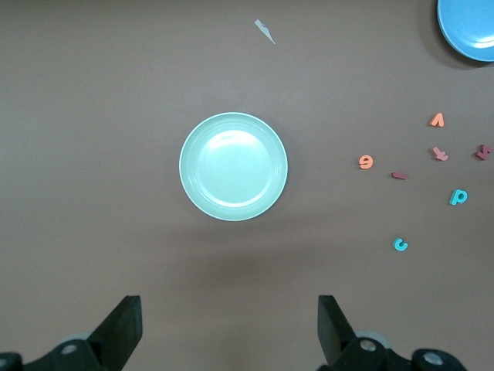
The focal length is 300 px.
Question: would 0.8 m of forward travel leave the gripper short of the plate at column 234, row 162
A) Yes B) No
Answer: B)

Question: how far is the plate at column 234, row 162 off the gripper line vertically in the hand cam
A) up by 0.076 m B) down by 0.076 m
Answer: A)

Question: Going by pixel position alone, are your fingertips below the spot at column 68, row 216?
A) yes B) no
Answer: A)

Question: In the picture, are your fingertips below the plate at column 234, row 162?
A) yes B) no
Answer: A)

